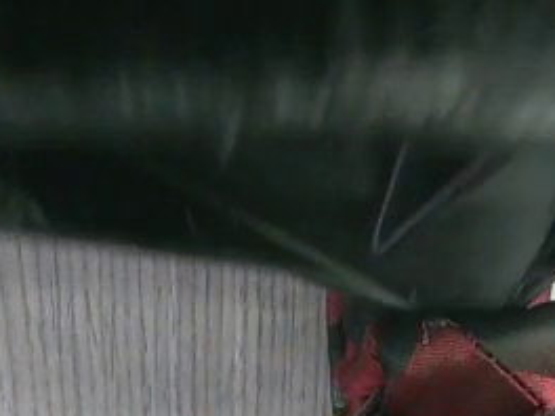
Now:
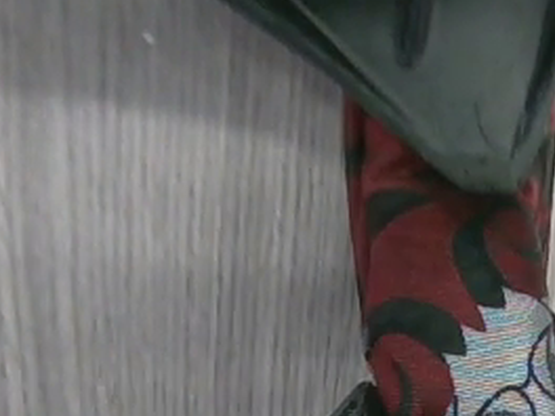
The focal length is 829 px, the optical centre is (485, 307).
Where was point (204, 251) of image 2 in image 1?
[161, 377]
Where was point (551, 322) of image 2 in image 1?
moved
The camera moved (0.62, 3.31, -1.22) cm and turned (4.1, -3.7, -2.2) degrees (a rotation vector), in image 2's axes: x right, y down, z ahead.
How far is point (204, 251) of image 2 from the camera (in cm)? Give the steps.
Same point in image 1: (161, 377)
Lens distortion: small
With the camera's turn undone = (161, 377) rotated by (-4.1, 3.7, 2.2) degrees = (215, 424)
Shift in y = 424 - 251 = 173 px
Pixels from centre = 424 - 307 = 117 px
Depth = (focal length · move down - pixels from centre · move ahead) / shift = (829 · 3.31 - 117 · (-1.22)) / 173 = (2743.99 - (-142.74)) / 173 = 2886.73 / 173 = 16.7 cm
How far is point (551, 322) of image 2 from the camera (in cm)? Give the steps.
Same point in image 1: it moved, so can't triangulate
Depth ≈ 13.0 cm
